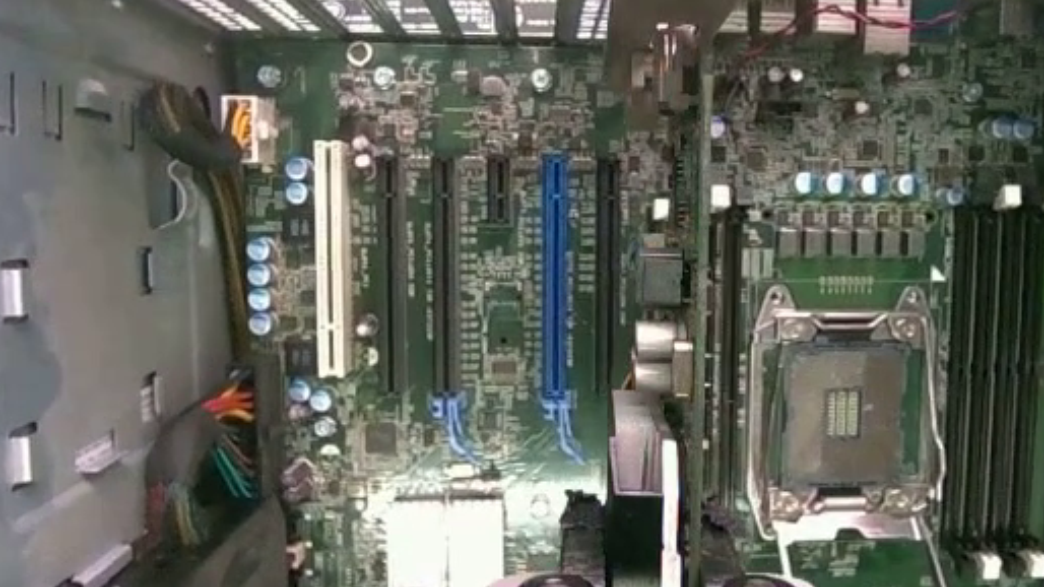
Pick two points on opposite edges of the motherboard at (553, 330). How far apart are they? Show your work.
Actual span ≈ 27.3 cm
Edges: (251, 334), (952, 325)
Span in pixels = √((952 − 251)² + (334 − 325)²) = 701 px
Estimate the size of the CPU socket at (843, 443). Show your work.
Actual span ≈ 8.7 cm
Edges: (843, 311), (843, 531)
Span in pixels = 531 − 311 = 220 px
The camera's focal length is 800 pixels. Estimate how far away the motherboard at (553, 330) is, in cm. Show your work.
Distance = focal length × actual span / span in pixels = 800 × 27.3 / 701 = 31.2 cm
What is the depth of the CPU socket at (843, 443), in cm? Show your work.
Distance = focal length × actual span / span in pixels = 800 × 8.7 / 220 = 31.6 cm
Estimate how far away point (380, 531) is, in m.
0.310
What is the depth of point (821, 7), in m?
0.279
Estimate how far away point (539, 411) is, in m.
0.311
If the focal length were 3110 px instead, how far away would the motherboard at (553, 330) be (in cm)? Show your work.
Distance = focal length × actual span / span in pixels = 3110 × 27.3 / 701 = 121.1 cm
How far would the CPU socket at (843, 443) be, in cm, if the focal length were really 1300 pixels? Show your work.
Distance = focal length × actual span / span in pixels = 1300 × 8.7 / 220 = 51.4 cm
